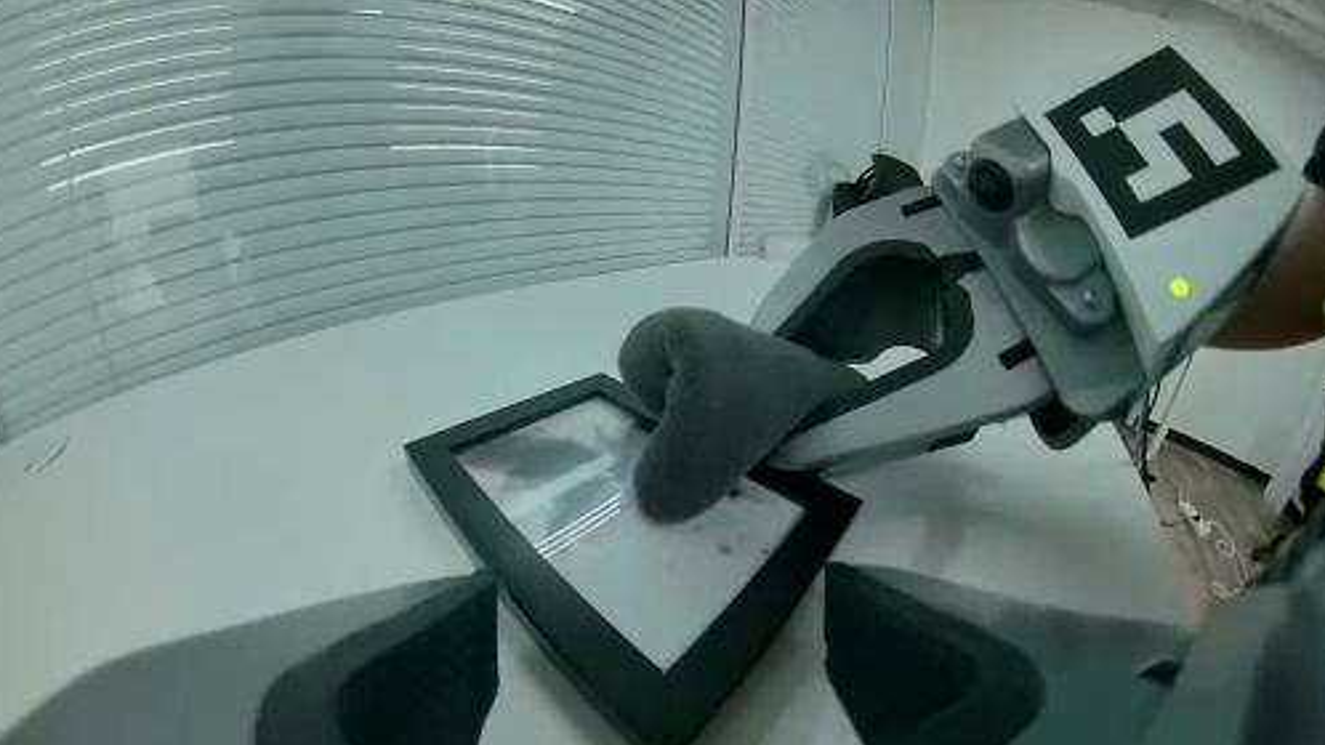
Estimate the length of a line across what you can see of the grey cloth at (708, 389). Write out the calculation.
Physical span ~ 5.9 cm
Opposite edges: (651, 317), (762, 456)
Span in the image = sqrt((762 - 651)**2 + (456 - 317)**2) = 178 px
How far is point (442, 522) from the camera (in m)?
0.143
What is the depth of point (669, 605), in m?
0.107
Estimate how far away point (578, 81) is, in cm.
44.4
